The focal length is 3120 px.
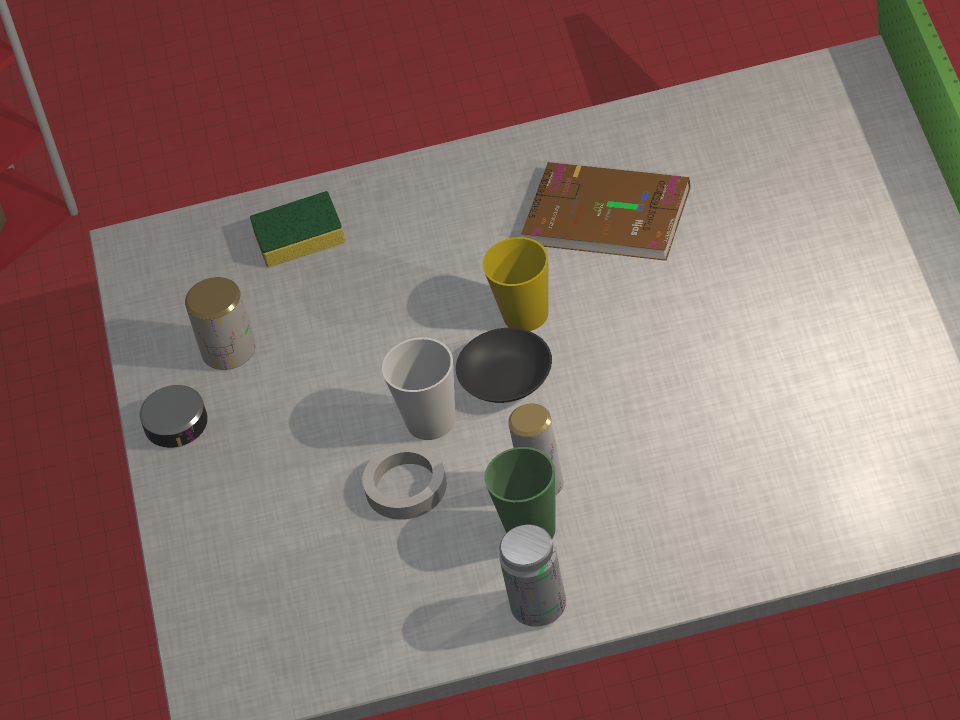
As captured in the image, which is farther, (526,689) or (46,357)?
(46,357)

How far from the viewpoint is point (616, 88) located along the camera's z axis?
5.342 m

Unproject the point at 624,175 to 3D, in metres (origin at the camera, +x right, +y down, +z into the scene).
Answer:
(0.197, -0.251, 4.246)

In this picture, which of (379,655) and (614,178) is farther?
(614,178)

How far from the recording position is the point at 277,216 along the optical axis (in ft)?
14.002

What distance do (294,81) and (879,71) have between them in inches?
56.59

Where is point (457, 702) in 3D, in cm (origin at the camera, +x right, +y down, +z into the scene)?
(-3.3, 49.9, 454.5)

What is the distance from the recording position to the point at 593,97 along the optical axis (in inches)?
210.07

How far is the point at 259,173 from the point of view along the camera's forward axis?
533.0 centimetres

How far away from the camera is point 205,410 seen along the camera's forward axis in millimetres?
4077

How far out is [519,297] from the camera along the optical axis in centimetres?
404.7

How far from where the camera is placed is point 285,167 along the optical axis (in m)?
5.331

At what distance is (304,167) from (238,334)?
4.127 ft

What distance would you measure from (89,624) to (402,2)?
140.5 cm

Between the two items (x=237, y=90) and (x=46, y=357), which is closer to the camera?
(x=46, y=357)

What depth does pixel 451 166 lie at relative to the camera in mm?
4335

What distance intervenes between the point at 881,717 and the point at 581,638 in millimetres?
809
